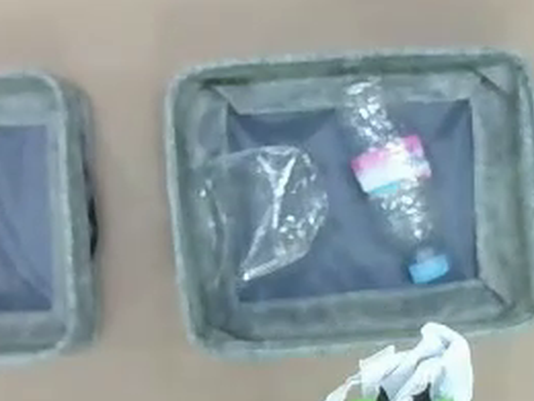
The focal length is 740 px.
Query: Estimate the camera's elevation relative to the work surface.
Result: approximately 62.9 cm
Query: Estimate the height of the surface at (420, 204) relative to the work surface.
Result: approximately 4.5 cm
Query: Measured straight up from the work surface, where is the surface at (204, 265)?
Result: approximately 5.5 cm
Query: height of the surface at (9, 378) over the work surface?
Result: approximately 0.0 cm
